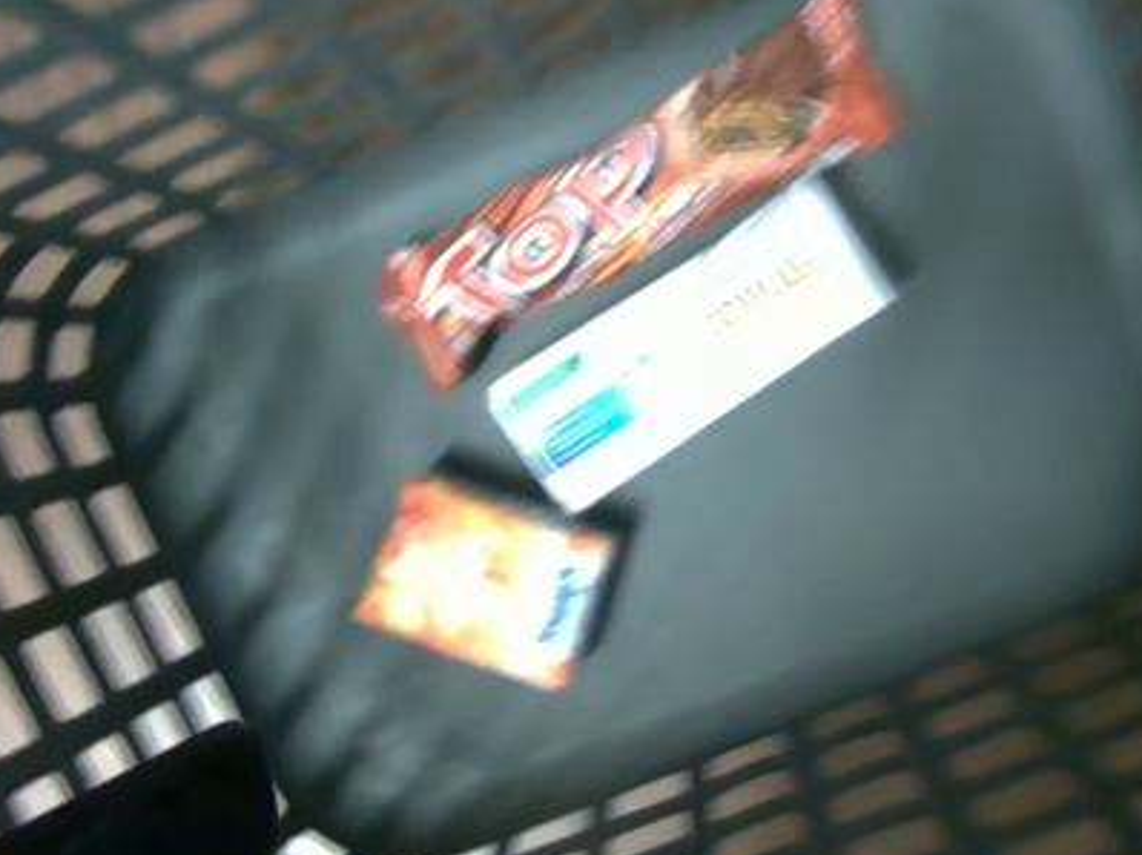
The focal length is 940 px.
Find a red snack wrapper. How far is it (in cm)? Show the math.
Location: (790, 107)
Endpoints: (412, 337), (869, 56)
Apparent size = √((869 − 412)² + (337 − 56)²) = 536 px
Real size ≈ 17.7 cm
Depth = focal length × real size ÷ apparent size = 940 × 17.7 ÷ 536 = 31.0 cm
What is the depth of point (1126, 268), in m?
0.319
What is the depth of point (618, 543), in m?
0.328
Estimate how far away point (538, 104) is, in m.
0.307
